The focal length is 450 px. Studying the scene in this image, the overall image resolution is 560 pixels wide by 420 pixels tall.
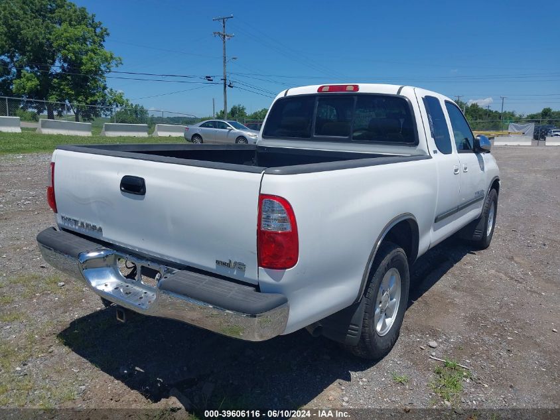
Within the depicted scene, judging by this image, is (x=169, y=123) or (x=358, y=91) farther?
(x=169, y=123)

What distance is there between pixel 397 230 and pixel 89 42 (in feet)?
151

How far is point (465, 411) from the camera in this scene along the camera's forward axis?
2.94m

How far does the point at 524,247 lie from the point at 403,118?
3637mm

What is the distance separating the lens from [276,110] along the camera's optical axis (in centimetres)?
521

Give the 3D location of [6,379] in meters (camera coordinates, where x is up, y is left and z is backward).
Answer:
(-1.14, 1.84, -3.06)

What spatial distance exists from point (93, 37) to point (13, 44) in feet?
22.5

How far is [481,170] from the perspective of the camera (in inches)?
217

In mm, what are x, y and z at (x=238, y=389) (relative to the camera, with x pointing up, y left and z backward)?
(-1208, 280, -3065)

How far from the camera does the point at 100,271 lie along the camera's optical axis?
10.0ft

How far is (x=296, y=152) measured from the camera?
192 inches

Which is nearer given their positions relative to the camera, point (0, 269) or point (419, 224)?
point (419, 224)

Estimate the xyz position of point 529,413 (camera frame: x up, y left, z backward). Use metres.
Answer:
(-1.32, -1.62, -2.94)

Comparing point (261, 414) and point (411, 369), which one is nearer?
point (261, 414)

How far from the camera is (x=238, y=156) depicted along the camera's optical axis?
200 inches

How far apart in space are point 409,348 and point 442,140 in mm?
2104

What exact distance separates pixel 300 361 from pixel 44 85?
45.1 m

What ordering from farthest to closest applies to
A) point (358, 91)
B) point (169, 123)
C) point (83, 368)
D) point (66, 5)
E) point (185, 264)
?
point (66, 5), point (169, 123), point (358, 91), point (83, 368), point (185, 264)

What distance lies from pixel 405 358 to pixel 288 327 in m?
1.51

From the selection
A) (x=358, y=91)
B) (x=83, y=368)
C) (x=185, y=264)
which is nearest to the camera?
(x=185, y=264)

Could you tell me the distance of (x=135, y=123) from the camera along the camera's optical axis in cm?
3129

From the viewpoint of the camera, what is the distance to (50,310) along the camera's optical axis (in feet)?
13.3

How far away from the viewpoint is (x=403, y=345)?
375 centimetres
